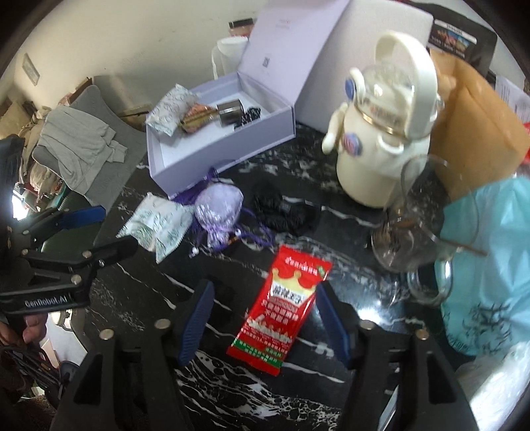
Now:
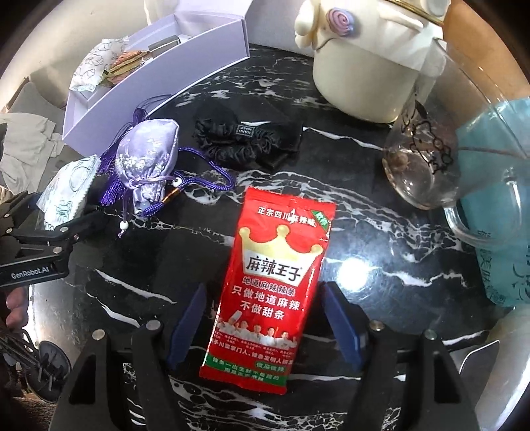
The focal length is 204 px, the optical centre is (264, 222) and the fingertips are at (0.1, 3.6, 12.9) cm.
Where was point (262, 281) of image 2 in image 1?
[280, 300]
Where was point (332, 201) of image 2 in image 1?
[330, 260]
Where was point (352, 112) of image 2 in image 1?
[357, 200]
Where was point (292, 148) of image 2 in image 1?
[311, 223]
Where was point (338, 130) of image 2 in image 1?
[347, 210]
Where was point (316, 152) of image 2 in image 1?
[328, 225]
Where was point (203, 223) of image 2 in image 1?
[250, 260]
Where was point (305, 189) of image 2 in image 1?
[315, 250]
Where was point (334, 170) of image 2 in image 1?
[337, 239]
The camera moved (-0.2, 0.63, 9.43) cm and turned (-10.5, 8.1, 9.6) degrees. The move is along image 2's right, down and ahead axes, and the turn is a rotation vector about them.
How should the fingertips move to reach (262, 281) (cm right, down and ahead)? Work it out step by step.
Same point in image 1: (280, 300)
Lens distortion: too large to triangulate
Estimated depth ≈ 11.5 cm
Right of the camera ≈ -0.1 cm
Down from the camera ≈ 3.5 cm
From the fingertips = (right, down, depth) - fingertips = (-0.1, 3.5, 11.5) - (0.1, 3.6, 12.9) = (-0.2, -0.1, -1.4) cm
If I closed now, would that point be between the fingertips? yes
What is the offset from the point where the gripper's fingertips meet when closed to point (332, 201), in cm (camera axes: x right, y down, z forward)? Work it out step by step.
Same point in image 1: (330, 260)
Lens distortion: too large to triangulate
Estimated depth ≈ 14.1 cm
Right of the camera ≈ 4.9 cm
Down from the camera ≈ -1.5 cm
From the fingertips = (right, down, depth) - fingertips = (4.9, -1.5, 14.1) - (0.1, 3.6, 12.9) = (4.8, -5.1, 1.2) cm
If I closed now, would that point be between the fingertips? no
